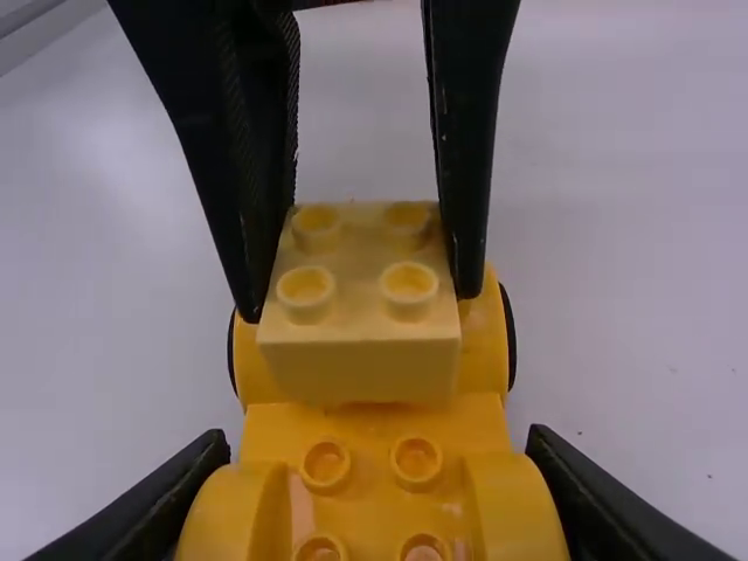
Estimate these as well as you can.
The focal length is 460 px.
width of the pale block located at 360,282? 3 cm
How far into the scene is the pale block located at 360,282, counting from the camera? 8 cm
